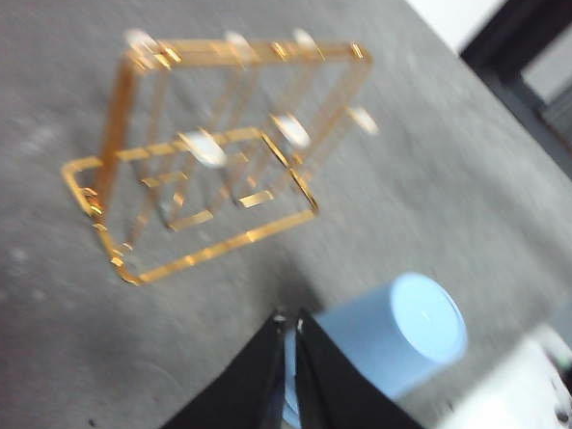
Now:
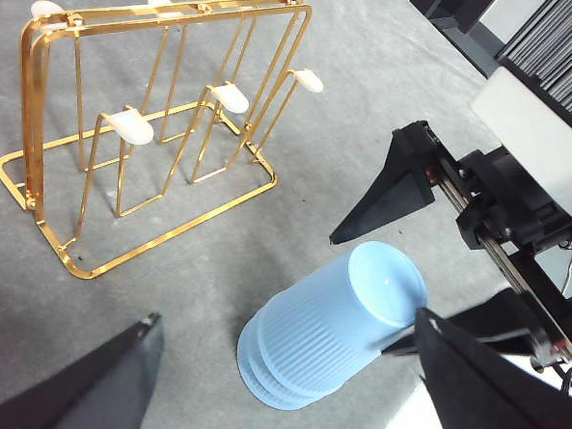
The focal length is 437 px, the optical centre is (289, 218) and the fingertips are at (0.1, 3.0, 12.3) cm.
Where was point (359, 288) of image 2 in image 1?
[400, 318]
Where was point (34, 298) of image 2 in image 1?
[85, 296]
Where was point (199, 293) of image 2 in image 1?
[235, 309]
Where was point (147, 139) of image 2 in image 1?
[218, 160]
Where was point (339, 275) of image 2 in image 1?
[378, 304]
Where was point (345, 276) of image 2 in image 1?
[386, 305]
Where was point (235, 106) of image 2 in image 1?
[297, 138]
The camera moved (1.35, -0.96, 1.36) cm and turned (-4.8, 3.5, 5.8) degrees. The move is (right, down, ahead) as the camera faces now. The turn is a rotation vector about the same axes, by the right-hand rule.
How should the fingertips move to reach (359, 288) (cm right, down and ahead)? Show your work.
Match in image 1: (400, 318)
Lens distortion: small
With the camera's turn undone = (400, 318) rotated by (4.8, -3.5, -5.8) degrees = (378, 269)
Shift in x = 378 − 359 = 19 px
Pixels from centre = 378 − 289 = 89 px
Depth = (focal length × move right − pixels from centre × move ahead) / shift = (437 × 1.35 − 89 × 1.36) / 19 = (589.95 − 121.04) / 19 = 468.91 / 19 = 24.7 cm
Right of the camera = (x − centre x) × depth / focal length = (359 − 289) × 24.7 / 437 = 4.0 cm
Down from the camera = (y − centre y) × depth / focal length = (288 − 218) × 24.7 / 437 = 4.0 cm
From the fingertips = (right, down, depth) − fingertips = (4.0, 4.0, 24.7) − (0.1, 3.0, 12.3) = (3.9, 1.0, 12.4) cm
Between the fingers? no
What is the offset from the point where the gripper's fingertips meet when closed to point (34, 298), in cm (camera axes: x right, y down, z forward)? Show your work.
Match in image 1: (85, 296)
Lens distortion: small
With the camera's turn undone = (85, 296) rotated by (4.8, -3.5, -5.8) degrees = (62, 282)
Shift in x = 62 − 34 = 28 px
Pixels from centre = 62 − 289 = -227 px
Depth = (focal length × move right − pixels from centre × move ahead) / shift = (437 × 1.35 − (-227) × 1.36) / 28 = (589.95 − (-308.72)) / 28 = 898.67 / 28 = 32.1 cm
Right of the camera ≈ -18.6 cm
Down from the camera ≈ 5.8 cm
From the fingertips = (right, down, depth) − fingertips = (-18.6, 5.8, 32.1) − (0.1, 3.0, 12.3) = (-18.7, 2.8, 19.8) cm
Between the fingers? no
